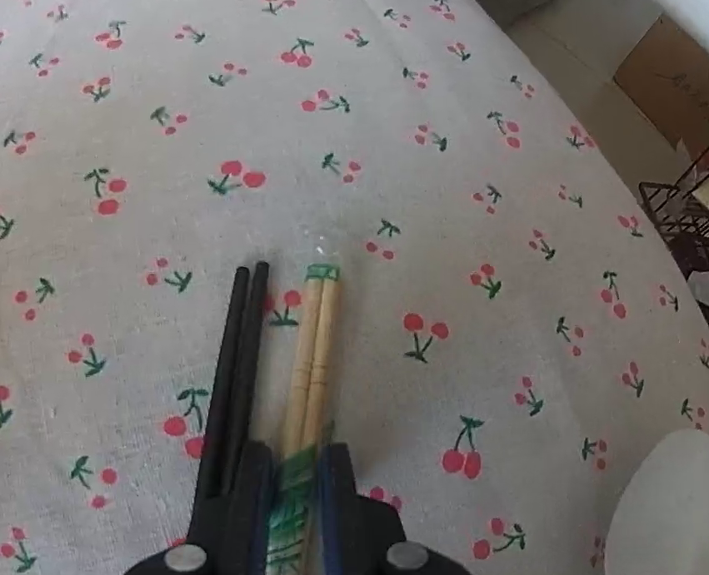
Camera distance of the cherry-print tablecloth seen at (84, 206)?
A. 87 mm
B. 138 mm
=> B
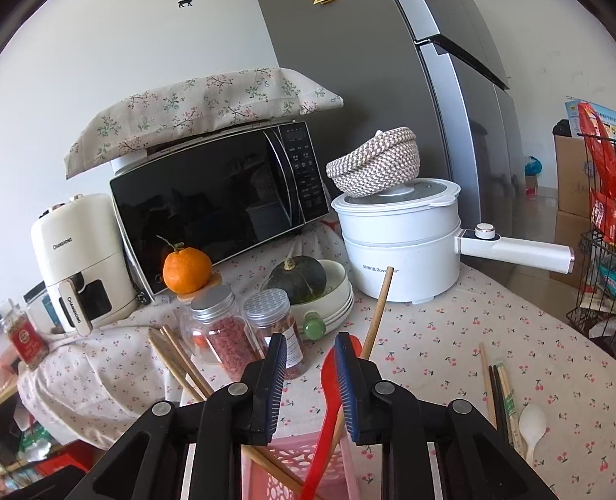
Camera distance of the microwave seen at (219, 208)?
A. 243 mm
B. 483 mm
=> B
